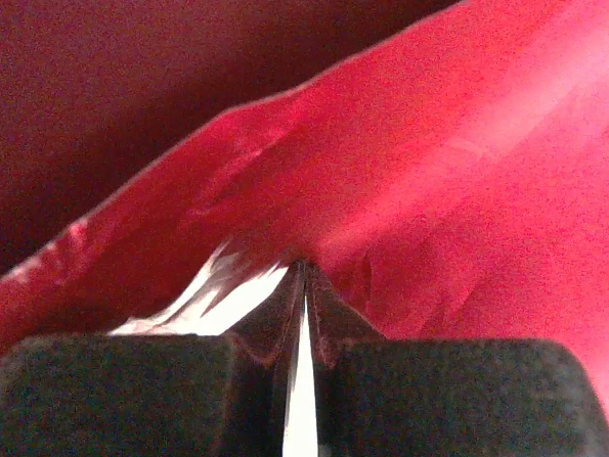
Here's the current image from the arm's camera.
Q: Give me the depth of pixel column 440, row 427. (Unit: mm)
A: about 31 millimeters
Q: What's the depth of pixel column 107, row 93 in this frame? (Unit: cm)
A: about 13.5 centimeters
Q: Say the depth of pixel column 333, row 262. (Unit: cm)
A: about 15.4 centimeters
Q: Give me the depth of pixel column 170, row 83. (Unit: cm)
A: about 13.4 centimeters
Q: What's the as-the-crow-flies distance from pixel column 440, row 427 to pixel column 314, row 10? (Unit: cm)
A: about 13.2 centimeters
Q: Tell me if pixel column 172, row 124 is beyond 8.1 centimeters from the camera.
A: yes
